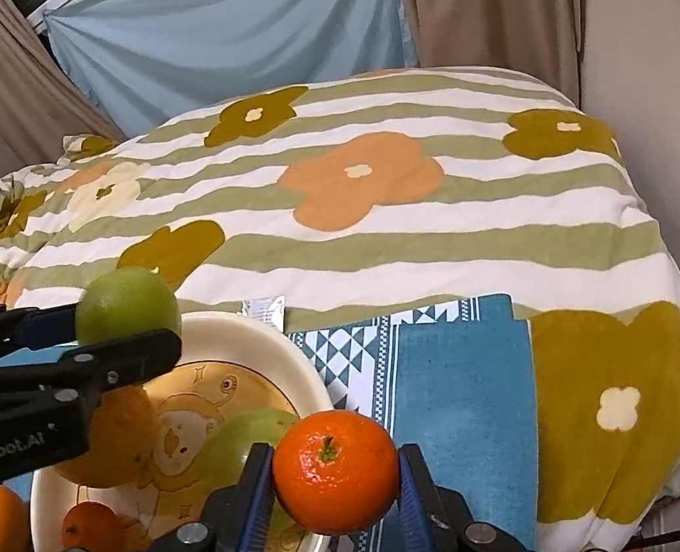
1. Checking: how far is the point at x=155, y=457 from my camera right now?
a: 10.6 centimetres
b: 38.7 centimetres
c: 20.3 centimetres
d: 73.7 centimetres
c: 20.3 centimetres
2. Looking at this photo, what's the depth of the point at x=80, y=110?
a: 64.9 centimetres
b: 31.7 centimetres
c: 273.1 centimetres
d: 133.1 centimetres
d: 133.1 centimetres
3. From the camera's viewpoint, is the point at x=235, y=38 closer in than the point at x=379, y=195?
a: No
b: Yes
a: No
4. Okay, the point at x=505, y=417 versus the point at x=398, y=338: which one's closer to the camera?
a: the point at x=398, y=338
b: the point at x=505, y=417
b: the point at x=505, y=417
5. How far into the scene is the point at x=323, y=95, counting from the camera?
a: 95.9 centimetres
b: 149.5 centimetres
a: 95.9 centimetres
